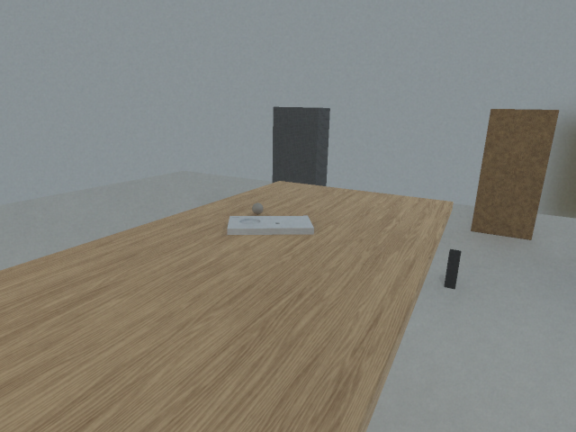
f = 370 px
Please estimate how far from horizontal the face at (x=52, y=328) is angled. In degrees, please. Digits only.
0
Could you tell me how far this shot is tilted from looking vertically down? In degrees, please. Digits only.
74
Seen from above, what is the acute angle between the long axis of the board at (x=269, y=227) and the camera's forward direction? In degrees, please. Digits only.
84
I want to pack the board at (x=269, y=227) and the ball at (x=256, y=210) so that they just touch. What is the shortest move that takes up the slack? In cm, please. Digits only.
5.5
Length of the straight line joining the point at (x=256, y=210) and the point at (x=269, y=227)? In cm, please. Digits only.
15.0
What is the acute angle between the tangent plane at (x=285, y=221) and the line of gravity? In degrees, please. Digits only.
90
